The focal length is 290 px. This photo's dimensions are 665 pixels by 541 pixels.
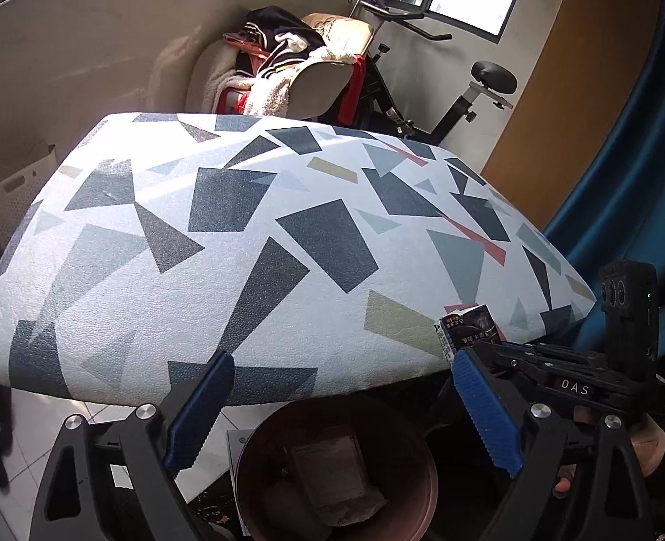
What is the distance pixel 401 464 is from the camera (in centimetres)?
36.5

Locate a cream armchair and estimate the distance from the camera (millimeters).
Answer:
(315, 81), 856 millimeters

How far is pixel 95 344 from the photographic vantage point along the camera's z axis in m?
0.179

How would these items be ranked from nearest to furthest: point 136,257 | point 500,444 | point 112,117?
point 500,444 → point 136,257 → point 112,117

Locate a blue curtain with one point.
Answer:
(639,143)

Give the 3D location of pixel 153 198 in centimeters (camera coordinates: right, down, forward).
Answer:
(-22.9, -9.1, 31.4)

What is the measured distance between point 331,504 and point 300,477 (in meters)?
0.074

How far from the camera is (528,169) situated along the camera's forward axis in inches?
27.95

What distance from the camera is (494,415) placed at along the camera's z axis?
0.076m

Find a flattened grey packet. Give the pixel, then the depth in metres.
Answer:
(339, 481), 0.366 metres

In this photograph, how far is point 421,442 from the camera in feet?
1.129

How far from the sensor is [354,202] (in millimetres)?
412

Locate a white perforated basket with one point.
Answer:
(15,195)

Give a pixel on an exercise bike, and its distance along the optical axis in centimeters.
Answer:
(455, 117), 103.7 centimeters

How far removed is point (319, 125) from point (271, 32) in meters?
0.687

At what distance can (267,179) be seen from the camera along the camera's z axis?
1.315ft

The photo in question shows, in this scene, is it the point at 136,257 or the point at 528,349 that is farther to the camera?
the point at 136,257

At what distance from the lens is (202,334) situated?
220 millimetres

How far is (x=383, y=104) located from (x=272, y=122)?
0.866 metres

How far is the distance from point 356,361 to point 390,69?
1670 millimetres

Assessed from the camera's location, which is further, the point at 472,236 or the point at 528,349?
the point at 472,236

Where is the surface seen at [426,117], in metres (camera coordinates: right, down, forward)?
(0.501, -0.823, 1.365)
